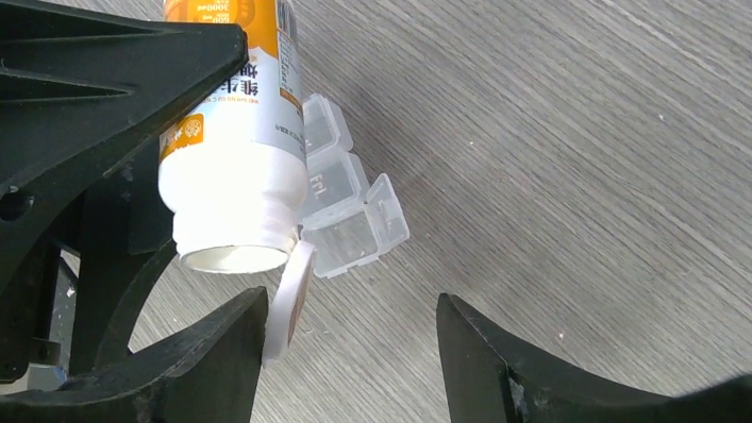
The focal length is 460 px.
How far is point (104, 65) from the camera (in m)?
0.136
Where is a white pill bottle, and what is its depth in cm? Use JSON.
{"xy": [233, 161], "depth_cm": 13.7}
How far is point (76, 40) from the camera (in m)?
0.138
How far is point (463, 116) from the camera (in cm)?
22.2
